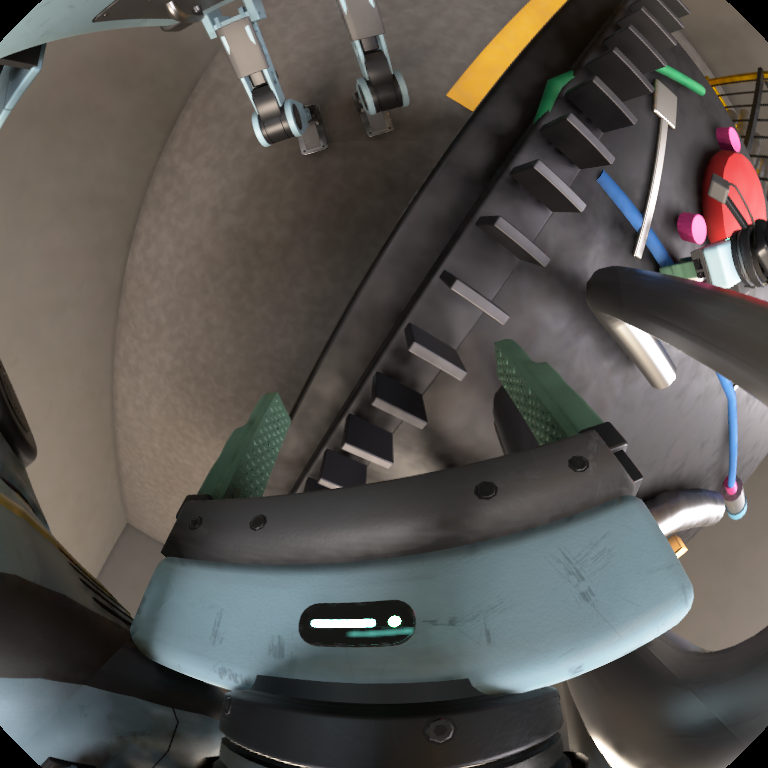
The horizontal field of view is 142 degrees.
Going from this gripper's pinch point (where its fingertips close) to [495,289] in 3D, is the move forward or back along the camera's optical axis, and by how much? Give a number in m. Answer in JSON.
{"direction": "forward", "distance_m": 0.141}

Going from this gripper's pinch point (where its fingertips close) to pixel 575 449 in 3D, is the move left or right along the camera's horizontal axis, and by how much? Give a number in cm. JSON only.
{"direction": "right", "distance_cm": 4.0}

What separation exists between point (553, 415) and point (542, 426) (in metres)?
0.011

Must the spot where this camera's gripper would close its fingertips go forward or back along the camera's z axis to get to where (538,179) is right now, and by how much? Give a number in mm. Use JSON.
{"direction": "forward", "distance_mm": 46}

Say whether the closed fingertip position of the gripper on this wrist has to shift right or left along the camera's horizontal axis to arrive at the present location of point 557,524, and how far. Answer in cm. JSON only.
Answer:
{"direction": "right", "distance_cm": 2.9}

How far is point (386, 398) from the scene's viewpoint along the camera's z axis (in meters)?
0.293

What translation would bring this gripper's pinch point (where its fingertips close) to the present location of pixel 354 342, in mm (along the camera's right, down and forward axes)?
(-35, -48, 202)

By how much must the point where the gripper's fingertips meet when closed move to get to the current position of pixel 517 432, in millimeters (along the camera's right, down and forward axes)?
(108, 40, 83)

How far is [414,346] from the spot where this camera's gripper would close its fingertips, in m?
0.116

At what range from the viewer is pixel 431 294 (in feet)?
0.978

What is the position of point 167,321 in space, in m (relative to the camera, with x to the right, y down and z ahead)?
(-0.955, -0.276, 1.118)

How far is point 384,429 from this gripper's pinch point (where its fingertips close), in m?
0.233

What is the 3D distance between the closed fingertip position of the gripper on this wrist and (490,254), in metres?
0.207

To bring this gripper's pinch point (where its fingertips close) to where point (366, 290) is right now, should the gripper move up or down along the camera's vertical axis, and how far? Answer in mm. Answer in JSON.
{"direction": "up", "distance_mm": 101}

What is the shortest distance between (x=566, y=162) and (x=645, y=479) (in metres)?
0.666

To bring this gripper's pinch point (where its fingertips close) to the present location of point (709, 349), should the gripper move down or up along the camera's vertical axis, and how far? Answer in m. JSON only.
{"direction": "up", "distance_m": 0.019}

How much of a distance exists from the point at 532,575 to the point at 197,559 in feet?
0.230

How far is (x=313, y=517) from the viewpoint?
0.200ft

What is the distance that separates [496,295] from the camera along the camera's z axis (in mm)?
299

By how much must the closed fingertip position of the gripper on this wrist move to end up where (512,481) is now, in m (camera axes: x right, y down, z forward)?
(0.025, 0.020, -0.097)
